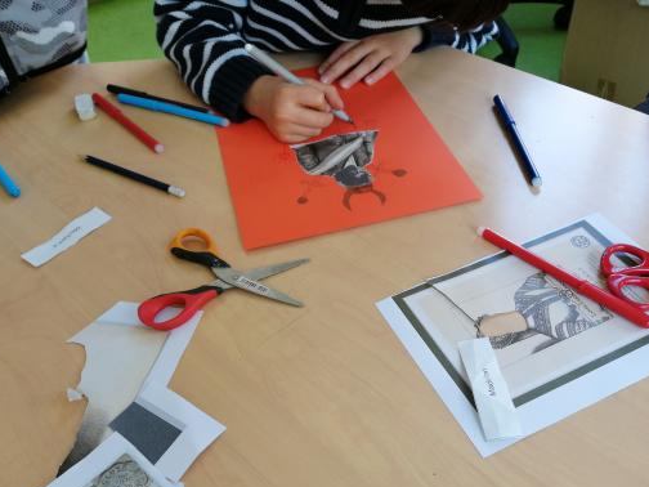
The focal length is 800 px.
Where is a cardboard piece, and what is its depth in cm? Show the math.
Pixel: (343, 170)
Edges: (229, 188), (451, 152)
Apparent span = sqrt((451 - 229)**2 + (188 - 152)**2) = 225 px
True span ~ 21.3 cm
Depth = focal length * true span / apparent span = 800 * 21.3 / 225 = 75.7 cm
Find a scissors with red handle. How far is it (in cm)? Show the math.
Pixel: (211, 287)
Edges: (138, 307), (308, 259)
Apparent span = sqrt((308 - 138)**2 + (307 - 259)**2) = 177 px
True span ~ 14.4 cm
Depth = focal length * true span / apparent span = 800 * 14.4 / 177 = 65.1 cm
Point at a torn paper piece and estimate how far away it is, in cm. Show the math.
Pixel: (121, 369)
Edges: (62, 469), (201, 312)
Apparent span = sqrt((201 - 62)**2 + (469 - 312)**2) = 210 px
True span ~ 16.1 cm
Depth = focal length * true span / apparent span = 800 * 16.1 / 210 = 61.3 cm
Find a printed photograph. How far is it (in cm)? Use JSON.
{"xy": [532, 316], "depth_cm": 63.4}
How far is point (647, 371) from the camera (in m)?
0.593
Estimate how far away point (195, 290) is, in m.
0.651
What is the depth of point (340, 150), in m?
0.790
